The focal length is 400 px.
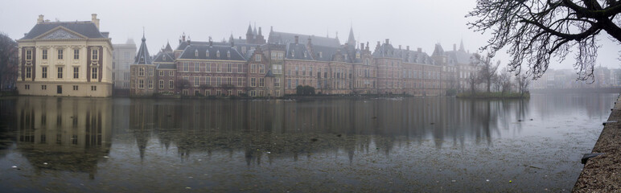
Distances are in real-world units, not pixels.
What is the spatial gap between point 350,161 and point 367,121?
1225 centimetres

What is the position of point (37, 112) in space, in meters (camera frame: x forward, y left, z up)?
(25.94, 17.73, -1.02)

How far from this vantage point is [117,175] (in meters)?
8.34

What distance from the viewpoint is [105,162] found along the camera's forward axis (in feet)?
32.1

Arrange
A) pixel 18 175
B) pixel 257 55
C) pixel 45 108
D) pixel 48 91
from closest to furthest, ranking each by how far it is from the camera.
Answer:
pixel 18 175, pixel 45 108, pixel 48 91, pixel 257 55

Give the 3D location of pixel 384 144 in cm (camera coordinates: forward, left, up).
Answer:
(1312, -244, -157)

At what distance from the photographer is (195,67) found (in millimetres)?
69688

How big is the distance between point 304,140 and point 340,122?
7.52m

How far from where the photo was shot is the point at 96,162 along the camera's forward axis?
31.7 ft

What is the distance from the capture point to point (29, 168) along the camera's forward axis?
8.77 meters

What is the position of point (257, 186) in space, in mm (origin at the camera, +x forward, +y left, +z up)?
(7648, 1009, -1717)

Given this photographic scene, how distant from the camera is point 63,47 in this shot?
202ft

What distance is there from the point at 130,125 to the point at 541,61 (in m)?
17.7

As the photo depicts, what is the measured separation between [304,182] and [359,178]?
1185mm

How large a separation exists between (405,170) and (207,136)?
8446mm

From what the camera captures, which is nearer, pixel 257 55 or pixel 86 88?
pixel 86 88

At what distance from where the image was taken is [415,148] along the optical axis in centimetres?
1230

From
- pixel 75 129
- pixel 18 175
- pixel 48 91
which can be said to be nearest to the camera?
pixel 18 175

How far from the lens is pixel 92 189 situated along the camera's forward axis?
286 inches

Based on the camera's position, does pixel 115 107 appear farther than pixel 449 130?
Yes

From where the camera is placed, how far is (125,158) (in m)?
10.3

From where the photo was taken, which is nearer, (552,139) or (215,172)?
(215,172)

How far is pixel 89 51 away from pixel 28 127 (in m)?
50.9
